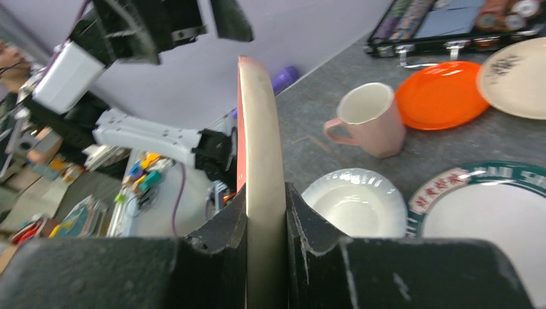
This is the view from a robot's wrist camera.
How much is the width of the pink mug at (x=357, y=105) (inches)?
4.4 inches.
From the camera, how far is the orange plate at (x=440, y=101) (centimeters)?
46.8 centimeters.
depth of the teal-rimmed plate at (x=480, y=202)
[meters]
0.351 meters.
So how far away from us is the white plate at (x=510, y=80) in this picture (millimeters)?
409 millimeters.
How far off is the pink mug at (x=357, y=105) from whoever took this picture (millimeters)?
459 millimeters.
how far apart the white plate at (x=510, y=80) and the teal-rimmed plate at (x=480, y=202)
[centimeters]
20.1 centimeters.
